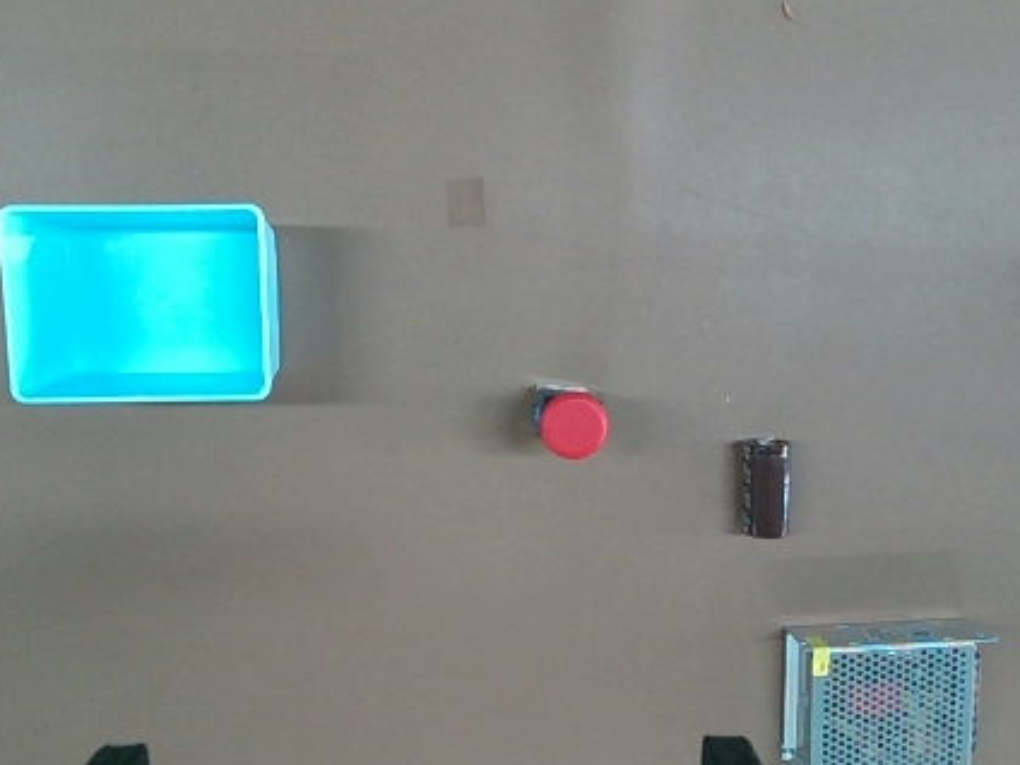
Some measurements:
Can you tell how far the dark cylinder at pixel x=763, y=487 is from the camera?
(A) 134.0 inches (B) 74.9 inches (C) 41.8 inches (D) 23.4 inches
D

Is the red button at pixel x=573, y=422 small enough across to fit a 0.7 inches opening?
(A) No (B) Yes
A

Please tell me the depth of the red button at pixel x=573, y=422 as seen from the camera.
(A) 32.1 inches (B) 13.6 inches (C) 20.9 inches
C

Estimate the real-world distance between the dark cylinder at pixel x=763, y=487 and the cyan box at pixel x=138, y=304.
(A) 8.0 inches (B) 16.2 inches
B

